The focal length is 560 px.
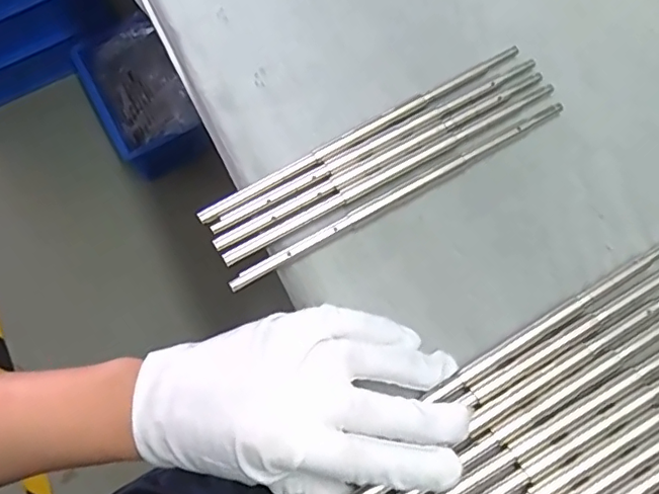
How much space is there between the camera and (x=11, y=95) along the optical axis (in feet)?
4.000

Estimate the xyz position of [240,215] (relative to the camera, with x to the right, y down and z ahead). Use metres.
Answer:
(-0.049, -0.017, 0.307)

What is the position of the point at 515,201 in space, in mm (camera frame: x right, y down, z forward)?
(103, -25, 312)

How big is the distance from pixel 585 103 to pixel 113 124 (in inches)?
38.07

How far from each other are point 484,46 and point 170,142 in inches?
31.91

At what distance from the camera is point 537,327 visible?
281mm

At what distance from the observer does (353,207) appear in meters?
0.309

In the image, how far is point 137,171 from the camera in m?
1.064

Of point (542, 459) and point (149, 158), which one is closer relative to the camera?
point (542, 459)

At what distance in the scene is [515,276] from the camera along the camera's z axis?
29.9cm

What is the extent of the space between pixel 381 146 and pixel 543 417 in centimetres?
16.4

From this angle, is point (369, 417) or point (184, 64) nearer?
point (369, 417)

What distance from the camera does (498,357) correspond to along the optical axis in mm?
277

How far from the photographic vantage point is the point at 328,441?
0.242 meters

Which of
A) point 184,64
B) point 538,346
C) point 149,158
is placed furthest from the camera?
point 149,158

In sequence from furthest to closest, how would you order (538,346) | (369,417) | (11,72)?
(11,72) → (538,346) → (369,417)

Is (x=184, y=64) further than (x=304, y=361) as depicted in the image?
Yes

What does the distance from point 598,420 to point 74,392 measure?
25.8cm

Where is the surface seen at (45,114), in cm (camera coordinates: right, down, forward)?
(-62.7, -29.1, 123.9)

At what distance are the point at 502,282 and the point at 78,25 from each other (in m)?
1.118

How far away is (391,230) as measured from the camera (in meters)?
0.308

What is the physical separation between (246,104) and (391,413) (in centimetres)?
19.8

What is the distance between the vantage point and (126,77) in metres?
1.083
